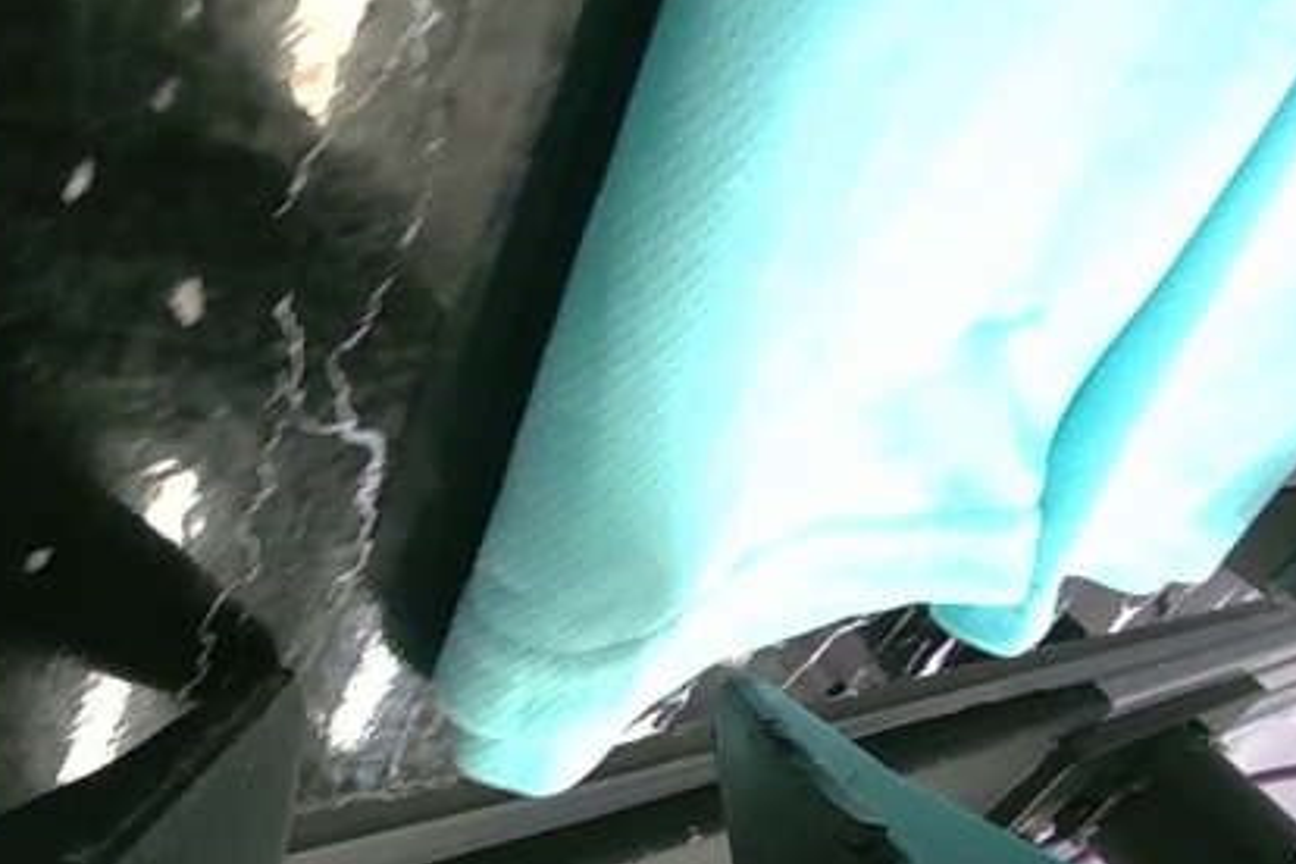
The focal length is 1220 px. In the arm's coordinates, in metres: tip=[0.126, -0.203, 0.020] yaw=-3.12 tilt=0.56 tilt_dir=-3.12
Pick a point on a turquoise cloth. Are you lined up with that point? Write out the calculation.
Turquoise cloth: at (1065, 123)
Going straight down, the gripper lands at: (492, 702)
Gap right in the image ≈ 0.086 m
Gap up in the image ≈ 0.049 m
Image right, in the arm's axes = (cos(yaw), sin(yaw)) = (cos(-3.12), sin(-3.12)) = (-1.000, -0.022)
Image up, in the arm's axes = (-sin(yaw), cos(yaw)) = (0.022, -1.000)
Move = gap right × image right + gap up × image up = 0.086 × (-1.000, -0.022) + 0.049 × (0.022, -1.000) = (-0.085, -0.051) m
Goal = tip + move = (0.126, -0.203) + (-0.085, -0.051) = (0.041, -0.254) m
Distance to move = √((-0.085)² + (-0.051)²) = 0.099 m
Lined up (within 0.02 m)? 0.099 ≥ 0.02, so no
